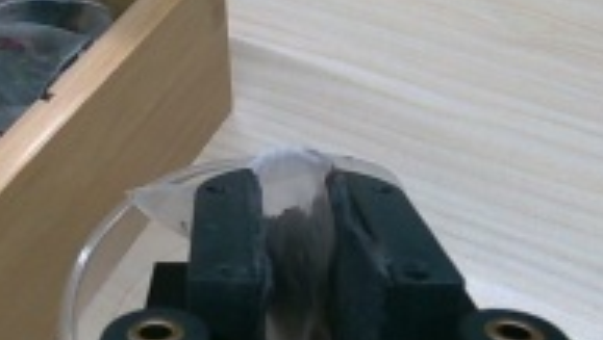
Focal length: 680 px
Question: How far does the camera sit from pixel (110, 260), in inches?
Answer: That's 9.0 in.

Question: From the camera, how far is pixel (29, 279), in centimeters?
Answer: Estimated at 18.7 cm.

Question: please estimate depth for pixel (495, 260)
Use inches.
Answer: Around 9.5 in.

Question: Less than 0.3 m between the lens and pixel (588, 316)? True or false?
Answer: True

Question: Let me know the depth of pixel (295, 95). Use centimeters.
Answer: Roughly 29.3 cm from the viewpoint.

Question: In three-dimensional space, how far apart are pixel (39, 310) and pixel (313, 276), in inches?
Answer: About 5.1 in.

